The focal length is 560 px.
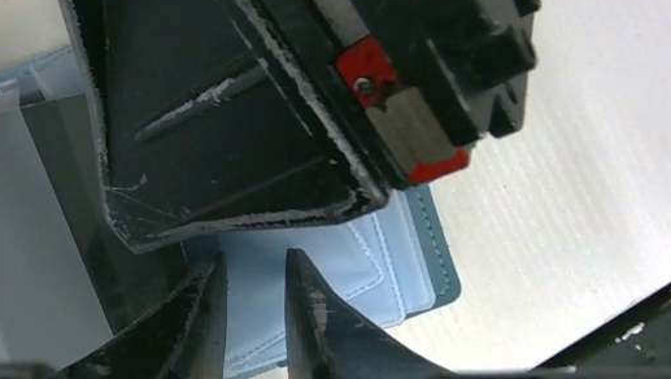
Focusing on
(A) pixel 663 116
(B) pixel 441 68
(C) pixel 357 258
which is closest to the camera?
(B) pixel 441 68

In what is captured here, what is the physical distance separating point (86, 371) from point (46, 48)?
0.103m

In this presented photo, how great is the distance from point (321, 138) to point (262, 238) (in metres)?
0.085

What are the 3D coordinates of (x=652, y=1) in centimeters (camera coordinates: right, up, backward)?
(9.4, 5.6, -18.2)

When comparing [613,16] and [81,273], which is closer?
[81,273]

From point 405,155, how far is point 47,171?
0.107m

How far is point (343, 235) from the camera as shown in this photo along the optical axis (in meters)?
0.164

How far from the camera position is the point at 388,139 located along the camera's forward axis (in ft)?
0.217

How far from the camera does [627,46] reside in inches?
7.15

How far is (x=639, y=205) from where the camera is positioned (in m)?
0.189

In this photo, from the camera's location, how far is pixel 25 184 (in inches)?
5.30

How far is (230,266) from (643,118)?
0.134 m

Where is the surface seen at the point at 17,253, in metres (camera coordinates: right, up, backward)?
(-0.082, -0.017, -0.135)

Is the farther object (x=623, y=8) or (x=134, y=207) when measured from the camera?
(x=623, y=8)

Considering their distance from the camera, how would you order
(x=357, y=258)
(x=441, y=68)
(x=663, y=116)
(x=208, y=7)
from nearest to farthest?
(x=441, y=68) < (x=208, y=7) < (x=357, y=258) < (x=663, y=116)

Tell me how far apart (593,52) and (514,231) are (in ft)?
0.192

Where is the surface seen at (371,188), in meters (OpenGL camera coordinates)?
(0.004, 0.000, -0.075)

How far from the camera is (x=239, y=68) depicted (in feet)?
0.271

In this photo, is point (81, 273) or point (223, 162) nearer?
point (223, 162)

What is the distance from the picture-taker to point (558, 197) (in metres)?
0.182

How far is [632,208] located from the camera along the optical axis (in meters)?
0.188

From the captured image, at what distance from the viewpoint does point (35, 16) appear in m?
0.138
